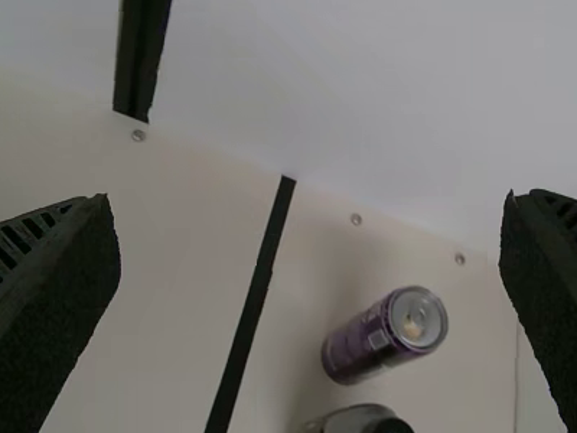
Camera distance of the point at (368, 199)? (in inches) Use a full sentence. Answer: The point at (368, 199) sits 25.6 inches from the camera.
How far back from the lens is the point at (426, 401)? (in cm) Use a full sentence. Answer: The point at (426, 401) sits 58.8 centimeters from the camera.
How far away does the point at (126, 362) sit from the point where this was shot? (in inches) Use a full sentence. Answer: Along the camera's viewing axis, the point at (126, 362) is 20.6 inches out.
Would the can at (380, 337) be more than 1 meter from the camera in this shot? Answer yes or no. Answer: No
